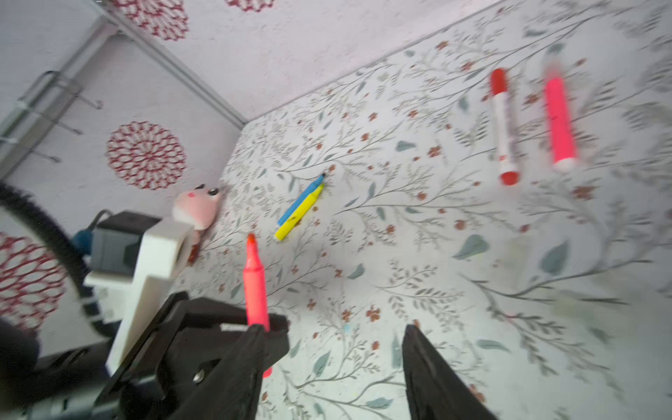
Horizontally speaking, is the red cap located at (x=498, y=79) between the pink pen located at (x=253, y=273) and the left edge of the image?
no
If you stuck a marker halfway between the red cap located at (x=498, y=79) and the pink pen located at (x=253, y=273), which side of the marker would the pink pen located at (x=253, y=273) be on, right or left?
left
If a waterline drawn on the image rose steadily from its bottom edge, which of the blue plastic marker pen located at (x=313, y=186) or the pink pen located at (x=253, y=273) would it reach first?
the pink pen
